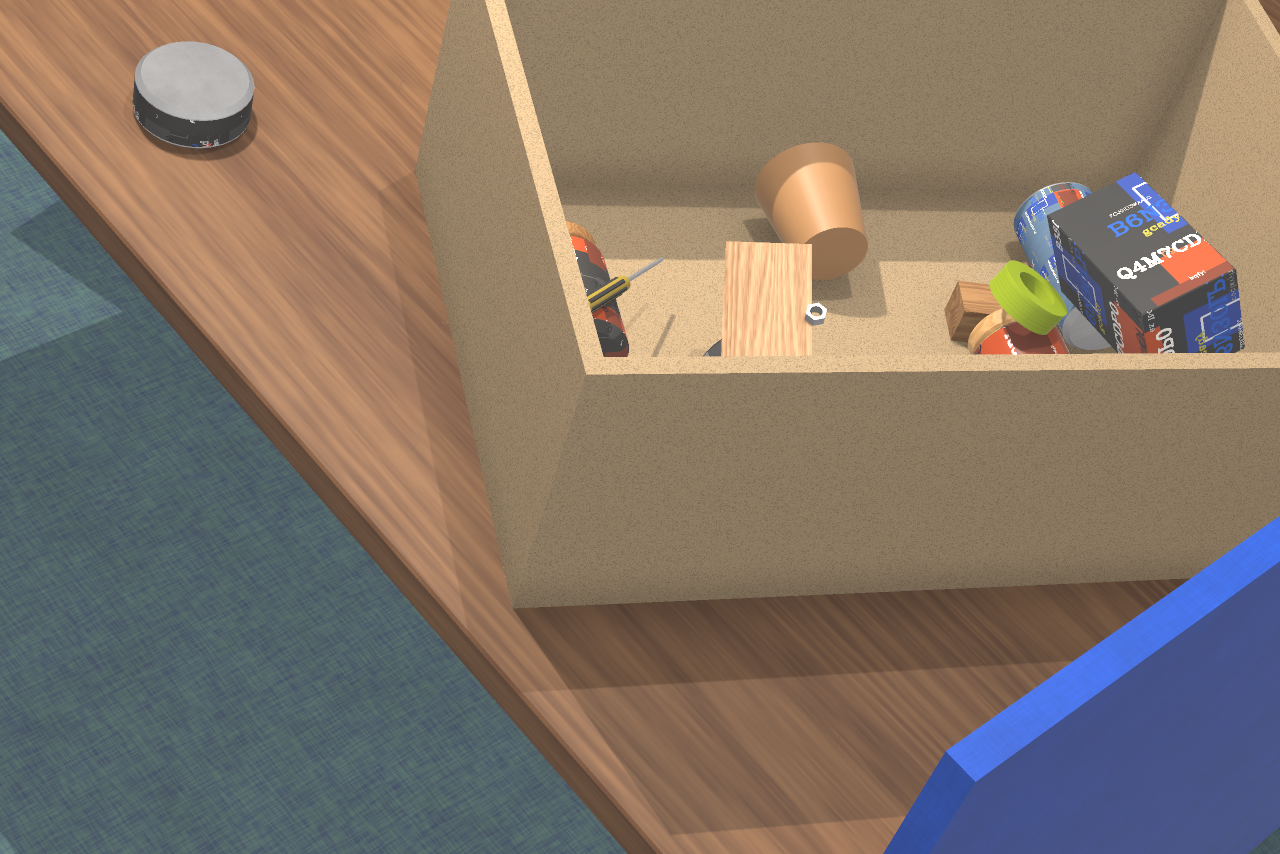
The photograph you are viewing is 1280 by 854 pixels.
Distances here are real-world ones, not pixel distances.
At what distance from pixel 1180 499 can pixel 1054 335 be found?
171mm

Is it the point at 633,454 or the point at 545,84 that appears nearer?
the point at 633,454

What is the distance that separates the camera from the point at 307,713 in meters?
2.126

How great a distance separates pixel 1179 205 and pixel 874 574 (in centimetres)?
46.9

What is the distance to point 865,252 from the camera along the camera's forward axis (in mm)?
1599

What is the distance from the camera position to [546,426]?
4.211ft

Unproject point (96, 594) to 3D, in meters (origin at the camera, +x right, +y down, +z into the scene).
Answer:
(-0.540, 0.166, 2.160)

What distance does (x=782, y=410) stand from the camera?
126.9cm

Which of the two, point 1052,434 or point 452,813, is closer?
point 1052,434

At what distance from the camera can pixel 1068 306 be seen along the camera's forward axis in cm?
161.1

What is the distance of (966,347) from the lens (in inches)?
63.69

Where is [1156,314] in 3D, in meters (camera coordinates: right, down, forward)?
(0.346, -0.075, 1.457)

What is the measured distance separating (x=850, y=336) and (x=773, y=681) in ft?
1.067

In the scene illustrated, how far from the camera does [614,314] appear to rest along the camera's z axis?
145.6cm

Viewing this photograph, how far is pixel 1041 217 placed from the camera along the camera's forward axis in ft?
5.435

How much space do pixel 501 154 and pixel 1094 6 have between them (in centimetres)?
51.0

